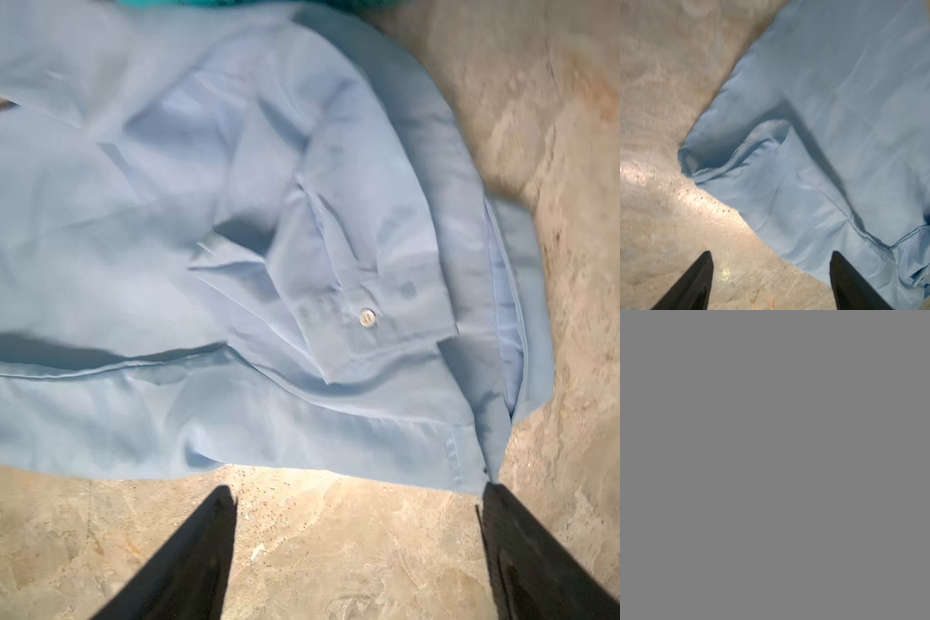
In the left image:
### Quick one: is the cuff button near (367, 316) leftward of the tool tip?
No.

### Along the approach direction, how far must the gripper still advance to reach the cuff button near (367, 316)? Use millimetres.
Roughly 171 millimetres ahead of the tips.

